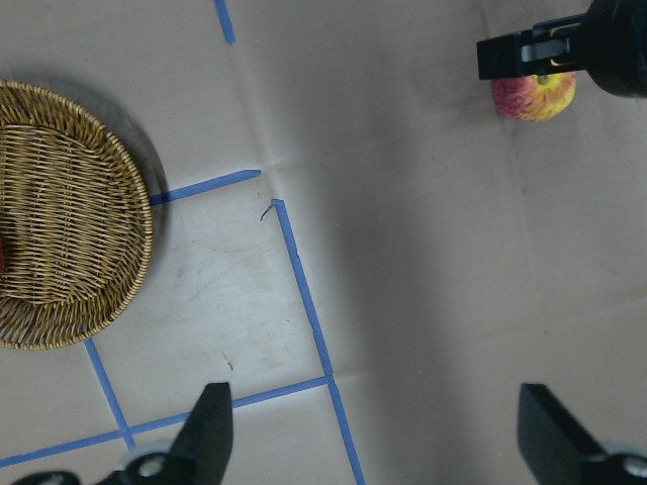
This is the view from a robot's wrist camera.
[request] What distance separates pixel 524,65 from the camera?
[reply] 0.302 m
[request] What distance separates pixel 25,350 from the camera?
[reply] 0.460 m
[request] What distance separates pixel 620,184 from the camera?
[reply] 0.484 m
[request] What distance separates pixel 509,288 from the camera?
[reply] 0.506 m
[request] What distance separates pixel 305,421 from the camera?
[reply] 0.536 m
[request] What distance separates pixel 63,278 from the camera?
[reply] 0.480 m
